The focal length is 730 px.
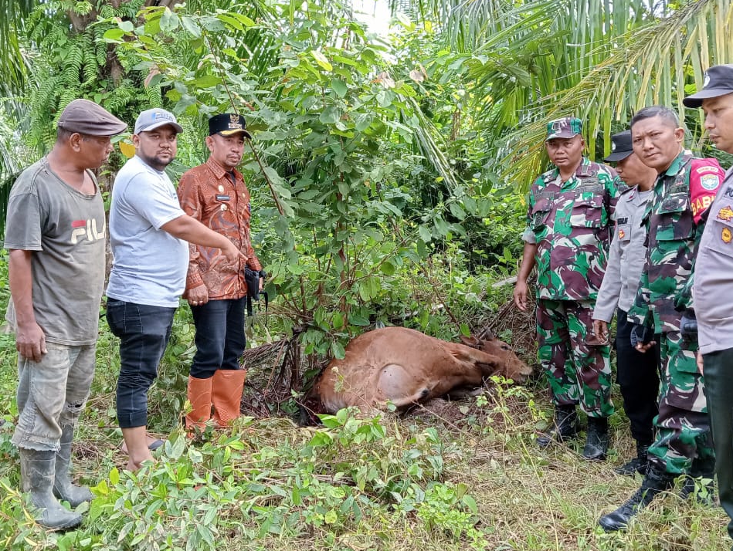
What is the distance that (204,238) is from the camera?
364 cm

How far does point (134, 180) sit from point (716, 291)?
102 inches

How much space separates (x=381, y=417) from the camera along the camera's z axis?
155 inches

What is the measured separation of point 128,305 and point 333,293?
159cm

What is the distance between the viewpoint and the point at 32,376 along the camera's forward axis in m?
3.08

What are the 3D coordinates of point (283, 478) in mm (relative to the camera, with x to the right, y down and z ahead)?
(-411, 1000, 3633)

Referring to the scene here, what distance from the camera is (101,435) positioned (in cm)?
427

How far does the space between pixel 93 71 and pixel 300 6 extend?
2.01 meters

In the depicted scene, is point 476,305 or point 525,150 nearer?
point 525,150

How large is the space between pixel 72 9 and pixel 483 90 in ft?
10.6

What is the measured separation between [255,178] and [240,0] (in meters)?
2.96

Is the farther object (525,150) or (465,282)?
(465,282)

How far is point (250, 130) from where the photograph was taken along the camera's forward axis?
4.41 meters

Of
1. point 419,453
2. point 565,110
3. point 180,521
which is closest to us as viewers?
point 180,521

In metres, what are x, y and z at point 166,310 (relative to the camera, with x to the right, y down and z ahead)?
(-1.01, 0.18, 3.64)

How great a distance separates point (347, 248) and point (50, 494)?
2.27 meters

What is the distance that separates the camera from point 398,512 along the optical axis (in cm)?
323

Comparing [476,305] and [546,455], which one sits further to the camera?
[476,305]

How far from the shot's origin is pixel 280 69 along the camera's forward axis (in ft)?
13.9

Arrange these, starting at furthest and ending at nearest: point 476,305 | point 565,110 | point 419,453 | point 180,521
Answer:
point 476,305 → point 565,110 → point 419,453 → point 180,521

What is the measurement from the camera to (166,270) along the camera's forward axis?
3.62 metres

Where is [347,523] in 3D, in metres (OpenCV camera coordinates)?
(-0.09, 1.10, 3.28)

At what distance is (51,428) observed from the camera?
312 cm
